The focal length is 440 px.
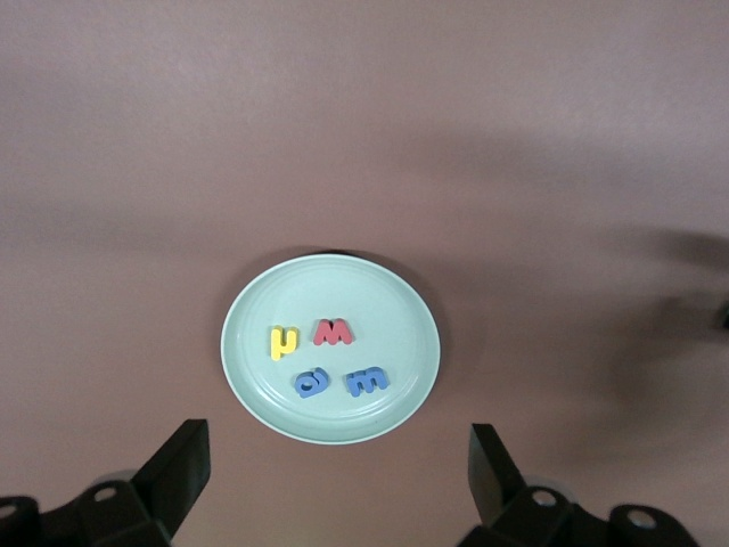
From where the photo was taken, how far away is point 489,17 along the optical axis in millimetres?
330

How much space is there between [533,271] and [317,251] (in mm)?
199

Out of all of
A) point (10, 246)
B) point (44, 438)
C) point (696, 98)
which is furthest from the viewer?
point (44, 438)

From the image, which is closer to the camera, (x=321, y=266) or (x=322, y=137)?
(x=322, y=137)

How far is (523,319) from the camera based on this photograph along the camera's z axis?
1.392 feet

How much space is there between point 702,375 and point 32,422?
69.6 centimetres

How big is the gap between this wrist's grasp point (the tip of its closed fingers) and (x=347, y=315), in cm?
25.0

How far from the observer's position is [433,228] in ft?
1.276

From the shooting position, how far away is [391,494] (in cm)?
50.2

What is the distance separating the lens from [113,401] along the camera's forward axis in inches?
17.57

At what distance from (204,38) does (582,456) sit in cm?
54.9

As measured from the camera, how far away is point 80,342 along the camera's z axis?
421mm

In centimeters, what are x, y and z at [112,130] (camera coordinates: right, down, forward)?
(-20.6, -11.9, 35.2)

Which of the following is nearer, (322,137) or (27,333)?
(322,137)

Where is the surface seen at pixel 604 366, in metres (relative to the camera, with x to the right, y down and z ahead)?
(0.240, 0.089, 0.446)

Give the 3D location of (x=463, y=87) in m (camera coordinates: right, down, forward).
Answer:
(0.075, -0.151, 0.347)

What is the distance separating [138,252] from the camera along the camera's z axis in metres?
0.390

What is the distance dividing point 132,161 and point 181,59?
3.59 inches

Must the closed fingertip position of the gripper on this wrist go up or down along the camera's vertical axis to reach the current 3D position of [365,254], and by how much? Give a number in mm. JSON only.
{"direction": "up", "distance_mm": 83}

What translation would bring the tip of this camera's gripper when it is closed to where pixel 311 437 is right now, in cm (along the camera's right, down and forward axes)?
(-4.6, 9.5, 27.3)

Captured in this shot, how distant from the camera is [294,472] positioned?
486mm

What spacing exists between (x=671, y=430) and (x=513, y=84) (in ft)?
1.339

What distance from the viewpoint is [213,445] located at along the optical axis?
0.470m

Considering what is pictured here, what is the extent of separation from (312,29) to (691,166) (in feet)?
1.100

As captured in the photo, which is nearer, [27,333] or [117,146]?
[117,146]

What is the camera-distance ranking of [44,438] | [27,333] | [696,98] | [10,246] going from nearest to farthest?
[696,98] → [10,246] → [27,333] → [44,438]

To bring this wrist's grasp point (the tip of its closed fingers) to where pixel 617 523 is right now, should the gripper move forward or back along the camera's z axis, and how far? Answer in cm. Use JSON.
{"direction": "back", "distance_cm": 6.9}
